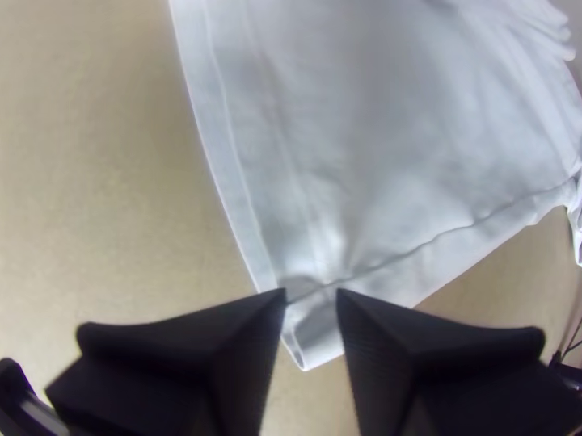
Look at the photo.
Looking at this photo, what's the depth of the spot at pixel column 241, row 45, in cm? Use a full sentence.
Judging by eye, the spot at pixel column 241, row 45 is 12.2 cm from the camera.
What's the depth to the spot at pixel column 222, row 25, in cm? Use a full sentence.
The z-distance from the camera to the spot at pixel column 222, row 25 is 12.0 cm.
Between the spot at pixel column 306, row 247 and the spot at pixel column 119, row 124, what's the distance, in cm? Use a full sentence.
The actual distance between the spot at pixel column 306, row 247 and the spot at pixel column 119, row 124 is close to 10.6 cm.
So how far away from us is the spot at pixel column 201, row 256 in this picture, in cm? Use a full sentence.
In this image, the depth of the spot at pixel column 201, row 256 is roughly 11.5 cm.
